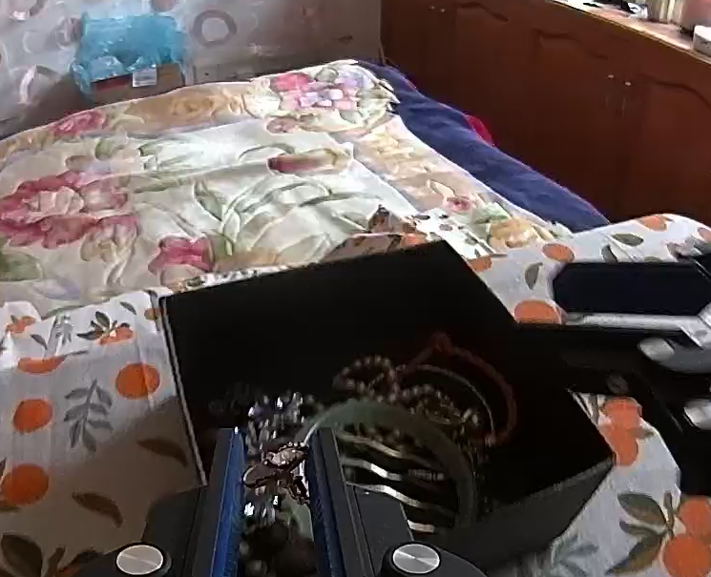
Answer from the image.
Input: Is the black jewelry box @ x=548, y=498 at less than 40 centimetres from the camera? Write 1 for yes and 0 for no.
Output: 1
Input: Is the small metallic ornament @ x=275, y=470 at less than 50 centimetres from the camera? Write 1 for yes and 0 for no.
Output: 1
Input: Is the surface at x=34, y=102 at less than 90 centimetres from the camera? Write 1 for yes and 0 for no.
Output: 0
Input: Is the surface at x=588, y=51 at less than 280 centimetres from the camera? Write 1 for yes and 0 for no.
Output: 1
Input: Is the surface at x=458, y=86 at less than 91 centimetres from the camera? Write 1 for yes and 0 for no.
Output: 0
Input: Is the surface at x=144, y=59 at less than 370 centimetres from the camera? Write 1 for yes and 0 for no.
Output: 1
